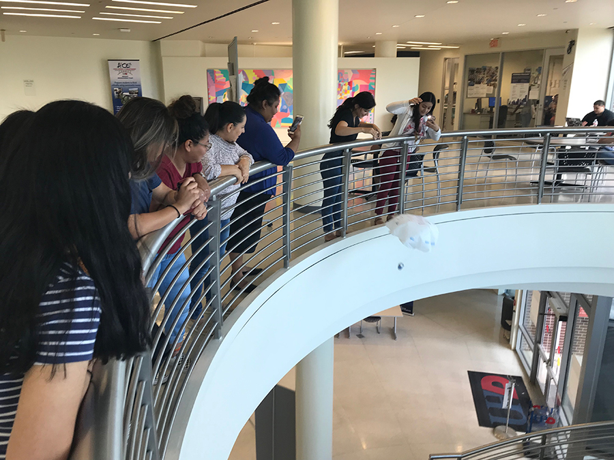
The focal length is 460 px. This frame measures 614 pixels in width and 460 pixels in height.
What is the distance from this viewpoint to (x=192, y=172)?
267 centimetres

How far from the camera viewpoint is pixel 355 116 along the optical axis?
15.0 ft

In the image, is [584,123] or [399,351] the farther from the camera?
[399,351]

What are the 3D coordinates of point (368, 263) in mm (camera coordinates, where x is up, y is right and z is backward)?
(-341, 624, -4684)

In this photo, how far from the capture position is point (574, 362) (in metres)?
8.61

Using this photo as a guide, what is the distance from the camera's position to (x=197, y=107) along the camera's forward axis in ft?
8.80

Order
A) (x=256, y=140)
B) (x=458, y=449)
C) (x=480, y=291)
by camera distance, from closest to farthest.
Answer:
(x=256, y=140), (x=458, y=449), (x=480, y=291)

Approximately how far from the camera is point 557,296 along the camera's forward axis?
9.97 meters

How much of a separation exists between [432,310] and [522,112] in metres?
7.23

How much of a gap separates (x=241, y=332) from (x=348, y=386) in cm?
798

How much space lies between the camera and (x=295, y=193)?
6.01 meters

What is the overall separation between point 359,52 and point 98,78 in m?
10.5

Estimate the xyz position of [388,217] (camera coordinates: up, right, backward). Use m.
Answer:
(0.14, 0.90, -5.08)

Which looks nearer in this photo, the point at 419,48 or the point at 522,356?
the point at 522,356

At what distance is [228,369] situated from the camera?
2.74 meters

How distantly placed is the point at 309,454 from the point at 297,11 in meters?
5.93

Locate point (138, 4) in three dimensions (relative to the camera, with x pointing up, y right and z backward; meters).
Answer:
(3.81, -2.85, -7.73)

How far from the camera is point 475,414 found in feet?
31.7

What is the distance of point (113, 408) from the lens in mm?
972

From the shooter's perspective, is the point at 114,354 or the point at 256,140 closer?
the point at 114,354

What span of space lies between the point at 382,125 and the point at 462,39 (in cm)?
349

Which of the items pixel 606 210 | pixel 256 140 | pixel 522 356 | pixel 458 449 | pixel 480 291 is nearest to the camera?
pixel 256 140

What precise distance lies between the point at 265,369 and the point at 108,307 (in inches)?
102
